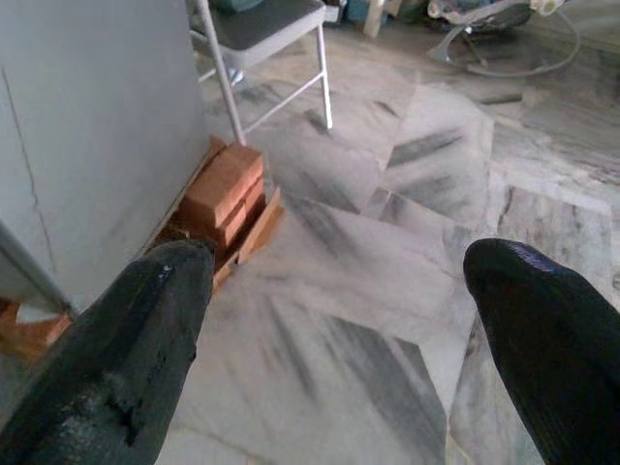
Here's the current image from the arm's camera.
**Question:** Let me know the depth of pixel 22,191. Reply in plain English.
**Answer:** It's roughly 17.4in from the lens.

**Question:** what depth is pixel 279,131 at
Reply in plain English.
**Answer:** Roughly 51.3in from the viewpoint.

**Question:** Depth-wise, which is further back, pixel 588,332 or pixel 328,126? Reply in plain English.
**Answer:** The more distant is pixel 328,126.

